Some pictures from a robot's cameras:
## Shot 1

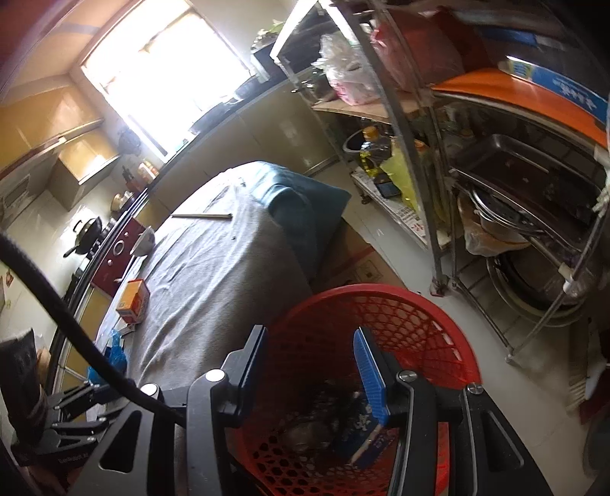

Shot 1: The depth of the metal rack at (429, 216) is 19.8 inches.
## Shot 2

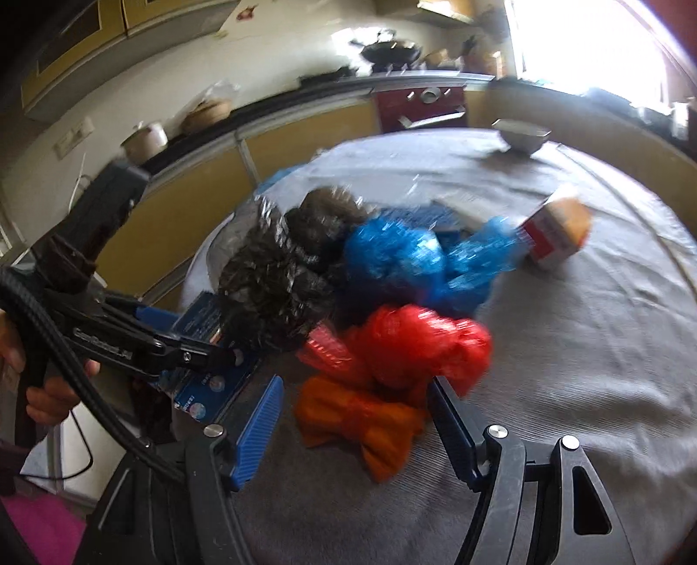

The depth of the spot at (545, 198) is 10.7 inches.
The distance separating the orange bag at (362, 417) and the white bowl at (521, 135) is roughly 21.9 inches.
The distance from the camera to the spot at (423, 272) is 6.0 inches.
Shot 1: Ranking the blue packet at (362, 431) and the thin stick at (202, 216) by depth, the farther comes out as the thin stick.
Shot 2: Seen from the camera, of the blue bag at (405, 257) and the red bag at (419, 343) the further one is the blue bag.
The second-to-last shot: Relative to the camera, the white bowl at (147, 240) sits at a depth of 24.6 inches.
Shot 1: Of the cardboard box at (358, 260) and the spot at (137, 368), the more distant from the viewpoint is the cardboard box at (358, 260).
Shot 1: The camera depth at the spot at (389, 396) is 2.8 inches.
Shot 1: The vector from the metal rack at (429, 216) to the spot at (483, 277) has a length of 12.3 inches.
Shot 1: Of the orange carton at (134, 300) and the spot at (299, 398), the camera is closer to the spot at (299, 398).
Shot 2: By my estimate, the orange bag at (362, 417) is 4.9 inches from the camera.
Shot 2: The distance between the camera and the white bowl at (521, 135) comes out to 14.3 inches.
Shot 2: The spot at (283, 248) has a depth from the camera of 7.0 inches.
